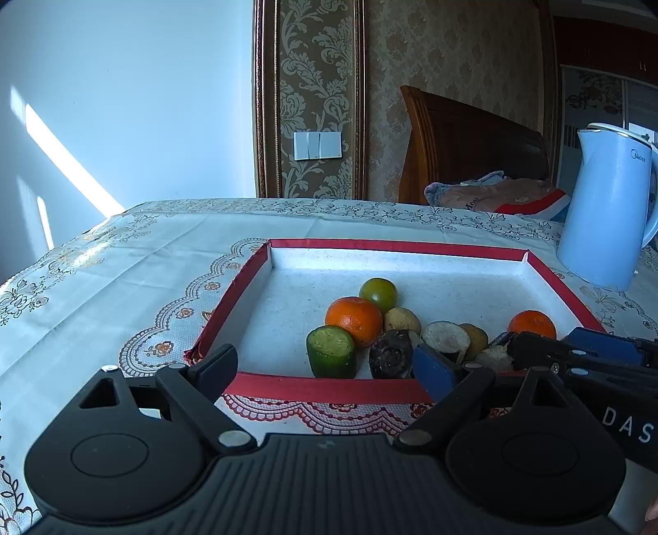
What is the depth value of the cloth-covered counter at 123,264?
[A] 0.36 metres
[B] 0.58 metres
=> A
Distance from camera to point 110,164: does it exceed 0.53 metres?
[A] No
[B] Yes
=> B
what depth is point 387,113 at
[A] 0.60 metres
[B] 1.99 metres
[C] 1.09 metres
[D] 3.62 metres
=> C
